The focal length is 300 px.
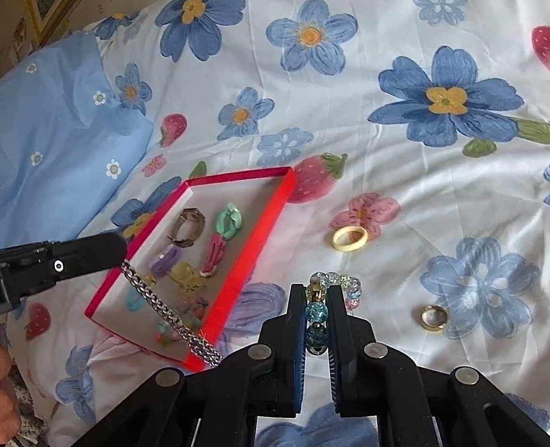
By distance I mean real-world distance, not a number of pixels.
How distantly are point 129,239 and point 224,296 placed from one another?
320mm

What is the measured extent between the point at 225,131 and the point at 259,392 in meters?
0.64

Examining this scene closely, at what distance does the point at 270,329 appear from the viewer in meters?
0.09

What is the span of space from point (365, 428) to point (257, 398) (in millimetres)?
142

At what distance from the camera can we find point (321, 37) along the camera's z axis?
0.51 meters

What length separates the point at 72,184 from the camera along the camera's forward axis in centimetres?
63.4

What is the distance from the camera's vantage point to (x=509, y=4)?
31.2 cm

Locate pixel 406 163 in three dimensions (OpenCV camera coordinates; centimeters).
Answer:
(17.5, -8.2, 36.9)

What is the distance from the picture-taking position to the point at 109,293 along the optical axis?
14.65 inches

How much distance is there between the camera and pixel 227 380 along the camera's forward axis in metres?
0.07

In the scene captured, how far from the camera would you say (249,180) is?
450 mm

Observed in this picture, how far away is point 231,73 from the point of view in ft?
2.02

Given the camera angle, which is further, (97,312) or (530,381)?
(97,312)

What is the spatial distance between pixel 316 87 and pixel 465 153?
33.8 centimetres

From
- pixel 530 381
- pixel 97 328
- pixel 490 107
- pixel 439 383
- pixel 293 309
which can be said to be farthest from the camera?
pixel 490 107

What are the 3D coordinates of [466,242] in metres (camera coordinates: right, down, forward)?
(0.183, 0.020, 0.245)

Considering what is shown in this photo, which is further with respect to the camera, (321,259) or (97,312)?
(97,312)

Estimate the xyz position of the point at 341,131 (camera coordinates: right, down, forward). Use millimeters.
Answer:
(114, -159, 493)

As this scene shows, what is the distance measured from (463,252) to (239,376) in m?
0.25

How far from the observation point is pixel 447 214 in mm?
279

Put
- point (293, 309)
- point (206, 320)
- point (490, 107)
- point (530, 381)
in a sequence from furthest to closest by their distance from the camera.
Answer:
point (490, 107), point (206, 320), point (530, 381), point (293, 309)

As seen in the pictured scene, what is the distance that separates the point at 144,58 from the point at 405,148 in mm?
715

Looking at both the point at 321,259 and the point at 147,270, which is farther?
the point at 147,270
